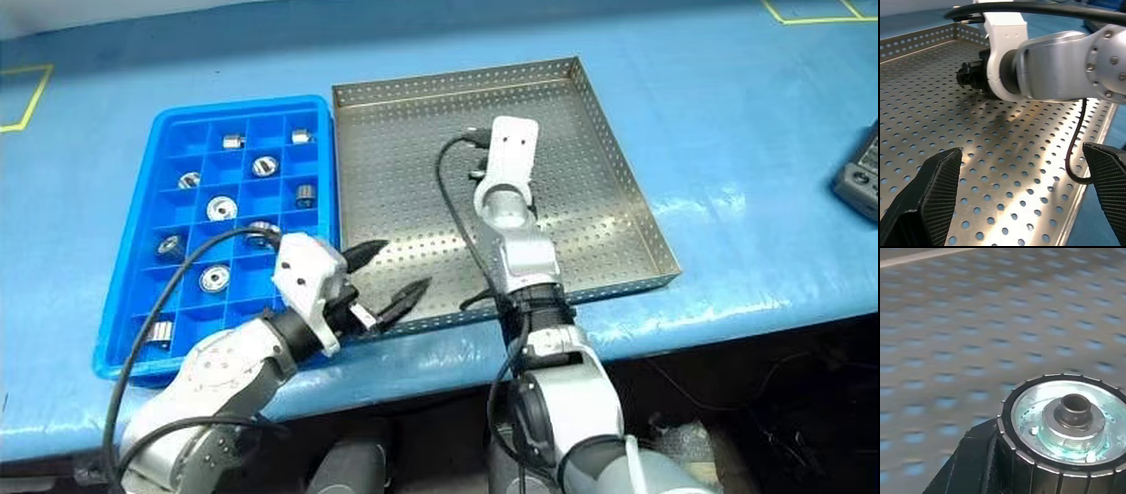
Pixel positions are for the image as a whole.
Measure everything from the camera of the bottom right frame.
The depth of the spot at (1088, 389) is 95mm.
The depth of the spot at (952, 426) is 171mm.
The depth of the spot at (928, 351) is 210mm.
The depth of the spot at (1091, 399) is 92mm.
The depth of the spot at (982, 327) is 218mm.
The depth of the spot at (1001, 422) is 84mm.
